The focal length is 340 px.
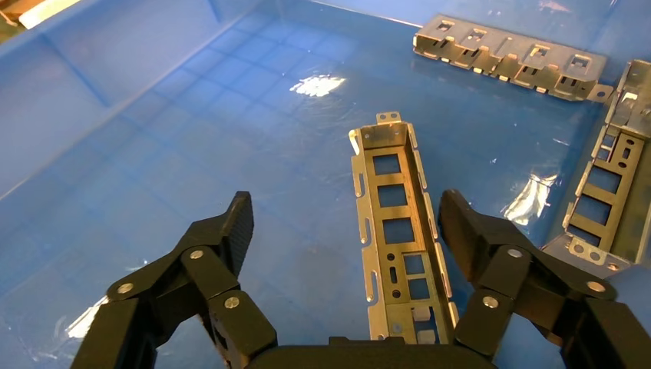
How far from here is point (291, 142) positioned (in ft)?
0.73

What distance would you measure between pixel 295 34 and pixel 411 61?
107 millimetres

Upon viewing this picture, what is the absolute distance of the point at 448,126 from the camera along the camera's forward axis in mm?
212

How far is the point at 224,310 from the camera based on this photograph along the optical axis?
8.7cm

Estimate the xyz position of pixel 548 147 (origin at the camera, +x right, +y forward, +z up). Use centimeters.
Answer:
(12.9, 19.3, 2.4)

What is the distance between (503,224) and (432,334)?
0.06 metres

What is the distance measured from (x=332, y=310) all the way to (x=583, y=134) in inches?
6.95

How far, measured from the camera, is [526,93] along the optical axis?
21.6 centimetres

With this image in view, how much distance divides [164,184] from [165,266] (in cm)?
12.5

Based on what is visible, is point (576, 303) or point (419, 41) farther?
point (419, 41)

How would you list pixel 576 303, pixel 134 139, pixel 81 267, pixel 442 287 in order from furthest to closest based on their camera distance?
pixel 134 139 → pixel 81 267 → pixel 442 287 → pixel 576 303

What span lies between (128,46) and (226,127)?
0.11 meters

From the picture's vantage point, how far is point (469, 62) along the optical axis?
232mm

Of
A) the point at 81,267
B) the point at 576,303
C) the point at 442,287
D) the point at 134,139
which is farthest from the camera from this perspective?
the point at 134,139

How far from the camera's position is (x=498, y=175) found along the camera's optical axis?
188 mm

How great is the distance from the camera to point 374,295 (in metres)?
0.15

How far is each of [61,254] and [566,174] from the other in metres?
0.30

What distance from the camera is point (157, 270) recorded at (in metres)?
0.11

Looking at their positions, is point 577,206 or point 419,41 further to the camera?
point 419,41

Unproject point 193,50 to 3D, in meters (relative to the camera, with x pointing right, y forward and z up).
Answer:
(-0.118, 0.295, 0.123)

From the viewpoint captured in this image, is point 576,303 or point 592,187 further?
point 592,187

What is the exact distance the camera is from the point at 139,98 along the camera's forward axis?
10.63 inches

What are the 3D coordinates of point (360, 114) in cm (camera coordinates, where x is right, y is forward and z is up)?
(2.3, 22.9, 5.1)
